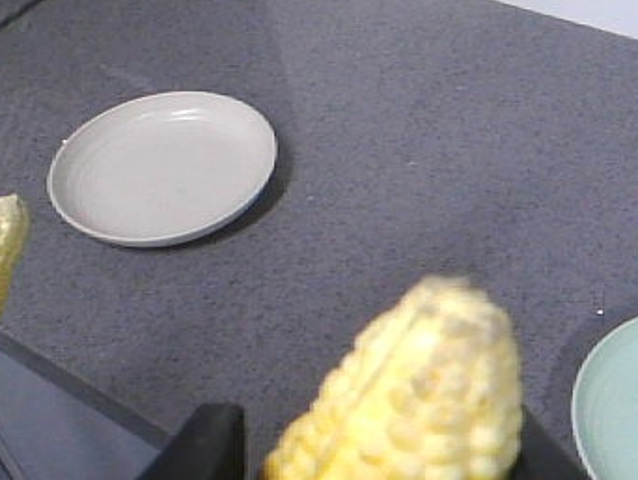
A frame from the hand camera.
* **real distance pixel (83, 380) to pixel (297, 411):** 16.3 centimetres.
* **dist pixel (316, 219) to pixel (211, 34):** 30.8 centimetres.
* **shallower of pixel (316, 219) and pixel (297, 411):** Pixel (297, 411).
